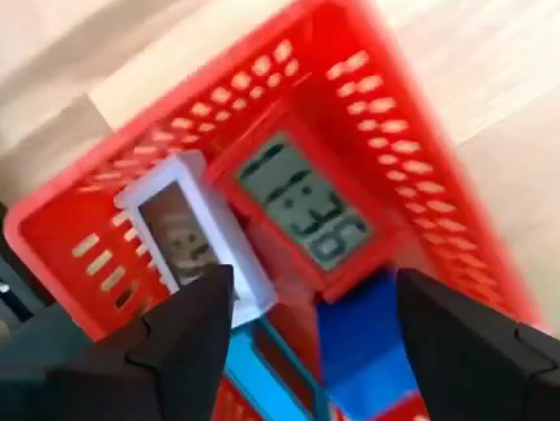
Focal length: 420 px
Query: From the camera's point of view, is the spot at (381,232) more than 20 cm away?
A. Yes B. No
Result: B.
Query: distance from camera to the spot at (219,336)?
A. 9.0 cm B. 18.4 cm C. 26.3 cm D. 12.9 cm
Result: A.
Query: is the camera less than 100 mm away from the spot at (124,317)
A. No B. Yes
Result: A.
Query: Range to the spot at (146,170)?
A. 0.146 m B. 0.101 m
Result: A.
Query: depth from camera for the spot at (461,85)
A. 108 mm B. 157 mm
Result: B.
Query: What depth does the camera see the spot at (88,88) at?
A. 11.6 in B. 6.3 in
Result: B.
